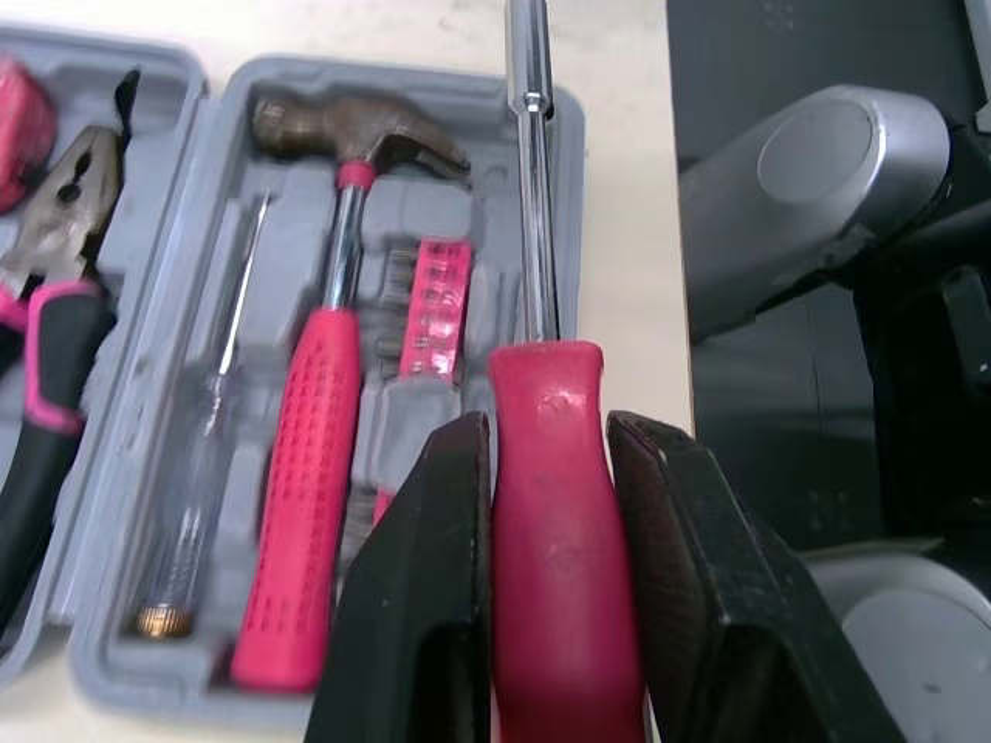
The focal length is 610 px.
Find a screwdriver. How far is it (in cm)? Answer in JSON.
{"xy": [174, 581], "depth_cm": 15.8}
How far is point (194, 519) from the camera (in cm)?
16.3
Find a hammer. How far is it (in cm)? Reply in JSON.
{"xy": [373, 135], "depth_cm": 19.7}
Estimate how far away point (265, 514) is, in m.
0.162
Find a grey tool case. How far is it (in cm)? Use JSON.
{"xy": [197, 177], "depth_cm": 18.8}
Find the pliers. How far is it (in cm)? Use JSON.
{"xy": [53, 297], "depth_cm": 17.1}
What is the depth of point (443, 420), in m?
0.171
